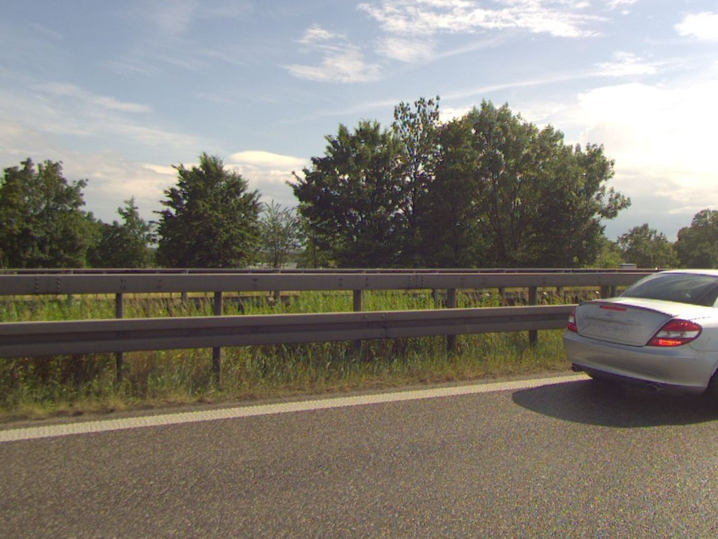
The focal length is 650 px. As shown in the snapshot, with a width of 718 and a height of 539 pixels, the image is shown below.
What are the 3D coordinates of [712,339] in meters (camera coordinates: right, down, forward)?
(3.22, 0.61, 5.79)

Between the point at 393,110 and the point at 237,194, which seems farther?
the point at 237,194

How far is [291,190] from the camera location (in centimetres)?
3495

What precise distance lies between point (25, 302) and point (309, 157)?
27.7 m

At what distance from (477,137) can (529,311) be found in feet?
96.8

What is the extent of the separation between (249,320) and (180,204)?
3476 cm

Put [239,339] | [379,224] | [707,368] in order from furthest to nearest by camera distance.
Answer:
1. [379,224]
2. [239,339]
3. [707,368]

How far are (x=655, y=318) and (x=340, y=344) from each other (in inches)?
150

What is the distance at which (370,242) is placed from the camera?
118 ft

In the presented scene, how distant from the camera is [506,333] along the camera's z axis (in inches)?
373

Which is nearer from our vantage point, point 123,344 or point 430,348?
point 123,344

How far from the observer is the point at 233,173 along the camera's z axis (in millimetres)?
39825

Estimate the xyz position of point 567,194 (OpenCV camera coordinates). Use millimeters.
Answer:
(12577, -4314, 38392)

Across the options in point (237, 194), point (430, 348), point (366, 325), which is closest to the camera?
point (366, 325)

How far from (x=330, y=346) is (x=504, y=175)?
31.5m

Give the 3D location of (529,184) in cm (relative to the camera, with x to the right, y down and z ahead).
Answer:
(1114, -536, 4171)

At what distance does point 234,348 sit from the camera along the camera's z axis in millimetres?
7671

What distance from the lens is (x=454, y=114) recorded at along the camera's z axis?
35337 mm

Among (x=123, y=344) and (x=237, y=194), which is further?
(x=237, y=194)

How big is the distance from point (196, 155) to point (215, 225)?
434 cm

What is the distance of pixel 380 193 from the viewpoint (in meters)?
33.9

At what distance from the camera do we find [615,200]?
4044 centimetres

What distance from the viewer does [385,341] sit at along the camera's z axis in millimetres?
8223
